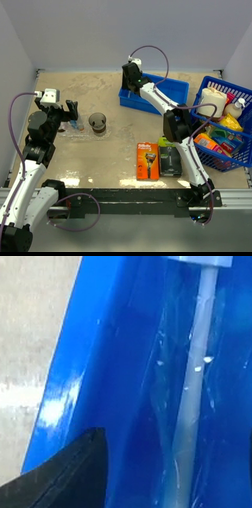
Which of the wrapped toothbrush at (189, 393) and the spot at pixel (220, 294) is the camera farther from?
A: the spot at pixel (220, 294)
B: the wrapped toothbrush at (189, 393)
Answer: A
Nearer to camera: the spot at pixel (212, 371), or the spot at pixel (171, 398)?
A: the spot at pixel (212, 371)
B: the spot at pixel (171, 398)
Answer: B
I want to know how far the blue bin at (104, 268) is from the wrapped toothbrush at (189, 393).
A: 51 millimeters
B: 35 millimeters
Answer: A
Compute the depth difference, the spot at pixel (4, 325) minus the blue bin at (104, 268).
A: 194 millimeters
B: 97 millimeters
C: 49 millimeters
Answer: B
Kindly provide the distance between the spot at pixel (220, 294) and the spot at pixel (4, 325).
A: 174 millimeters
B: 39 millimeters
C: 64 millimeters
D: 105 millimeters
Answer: D
